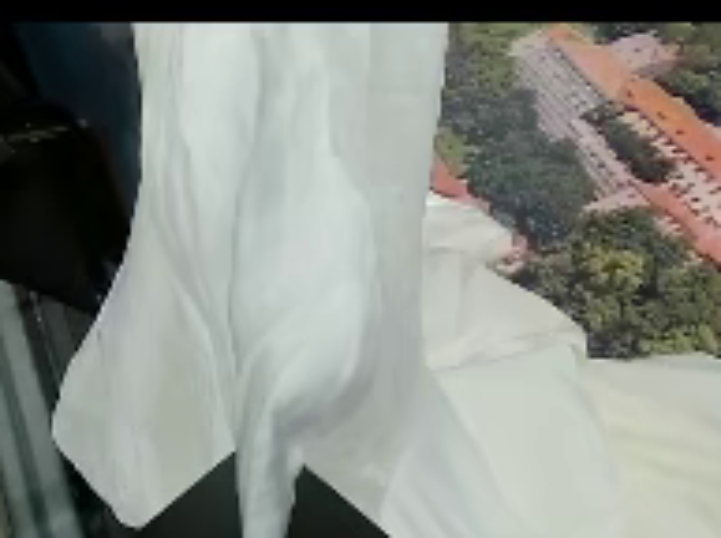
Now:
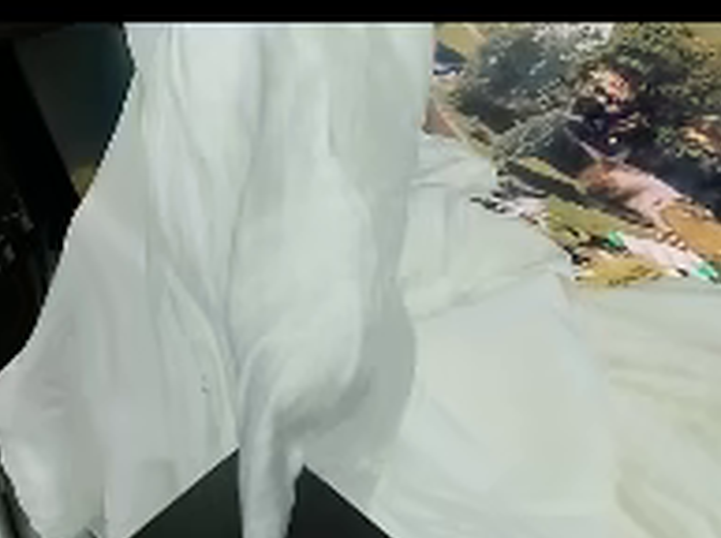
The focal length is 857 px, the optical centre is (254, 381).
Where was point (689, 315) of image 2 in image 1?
[698, 391]
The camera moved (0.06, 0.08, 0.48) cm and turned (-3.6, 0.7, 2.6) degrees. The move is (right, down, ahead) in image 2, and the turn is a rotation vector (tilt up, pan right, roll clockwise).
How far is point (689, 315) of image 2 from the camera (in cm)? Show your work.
Match in image 1: (698, 391)
Lens distortion: small
With the camera's turn undone = (698, 391) rotated by (3.6, -0.7, -2.6) degrees = (684, 317)
Shift in x = 684 - 689 = -5 px, too small to triangulate
Depth by eye ≈ 40.5 cm
